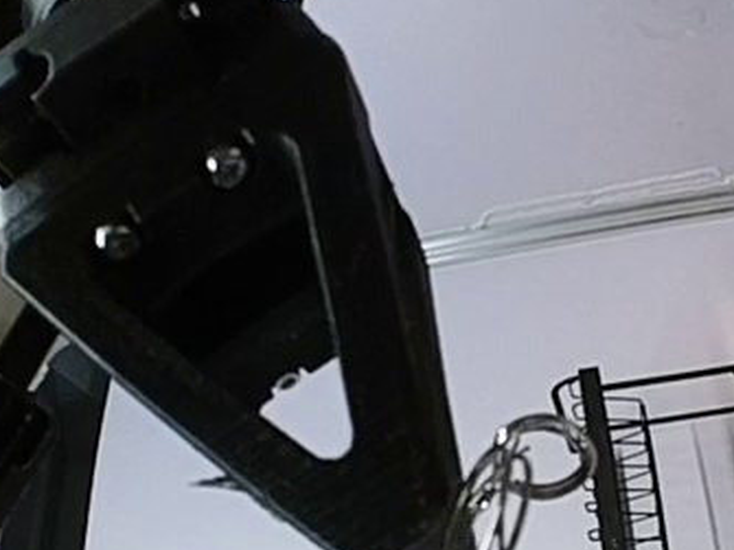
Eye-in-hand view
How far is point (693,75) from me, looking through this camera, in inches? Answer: Depth: 29.3in.
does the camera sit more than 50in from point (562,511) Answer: No.
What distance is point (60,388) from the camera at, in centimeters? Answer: Looks like 302.7cm.
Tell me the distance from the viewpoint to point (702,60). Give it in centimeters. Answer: Roughly 72.5cm from the viewpoint.
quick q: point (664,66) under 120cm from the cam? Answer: Yes.
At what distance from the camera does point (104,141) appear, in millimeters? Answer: The depth is 116mm.
